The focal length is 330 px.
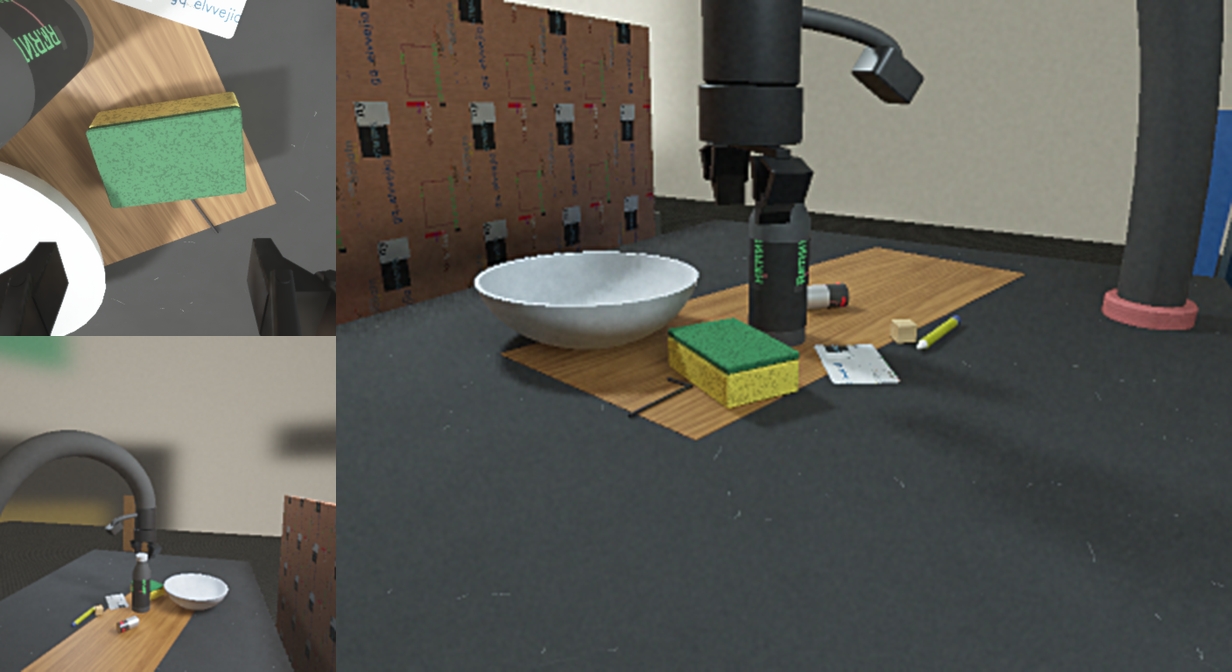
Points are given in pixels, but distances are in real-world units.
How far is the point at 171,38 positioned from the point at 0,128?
129 mm

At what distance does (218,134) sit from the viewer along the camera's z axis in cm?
20.2

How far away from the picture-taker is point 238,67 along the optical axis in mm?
212

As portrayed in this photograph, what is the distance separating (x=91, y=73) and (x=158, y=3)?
6.2 cm

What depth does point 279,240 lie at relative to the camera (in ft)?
0.952

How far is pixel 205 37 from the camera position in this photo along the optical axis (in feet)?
0.668

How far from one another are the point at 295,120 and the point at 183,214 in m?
0.117

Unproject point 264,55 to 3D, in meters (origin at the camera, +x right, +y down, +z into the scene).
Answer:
(0.062, -0.072, 0.207)

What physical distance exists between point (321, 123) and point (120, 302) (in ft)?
0.862

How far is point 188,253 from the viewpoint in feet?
0.995

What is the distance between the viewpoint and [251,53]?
207mm

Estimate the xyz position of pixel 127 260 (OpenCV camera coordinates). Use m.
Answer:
(-0.039, 0.088, 0.312)

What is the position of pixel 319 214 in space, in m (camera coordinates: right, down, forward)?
(0.129, 0.040, 0.273)

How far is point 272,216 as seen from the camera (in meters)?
0.276

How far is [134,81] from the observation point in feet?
0.721

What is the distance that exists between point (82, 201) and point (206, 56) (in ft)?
0.508

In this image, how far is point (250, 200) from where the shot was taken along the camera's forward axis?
26.7 centimetres

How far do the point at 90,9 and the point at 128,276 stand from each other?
240 millimetres
